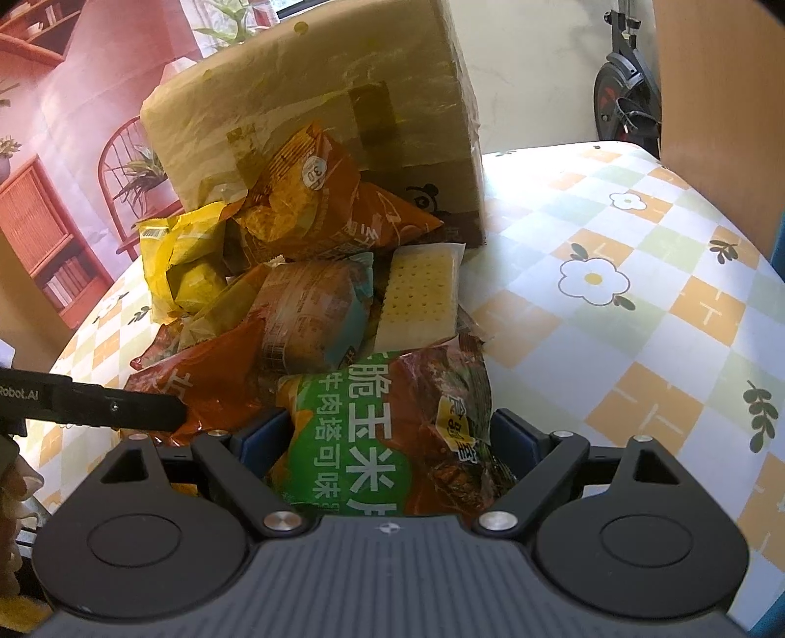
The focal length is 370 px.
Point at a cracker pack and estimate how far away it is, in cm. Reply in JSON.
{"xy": [422, 300], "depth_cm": 23.6}
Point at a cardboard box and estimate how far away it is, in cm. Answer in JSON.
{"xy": [319, 108], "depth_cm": 23.0}
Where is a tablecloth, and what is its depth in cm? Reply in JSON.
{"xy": [638, 305], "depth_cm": 21.1}
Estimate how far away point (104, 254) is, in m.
0.864
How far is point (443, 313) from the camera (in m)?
0.224
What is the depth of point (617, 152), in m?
0.390
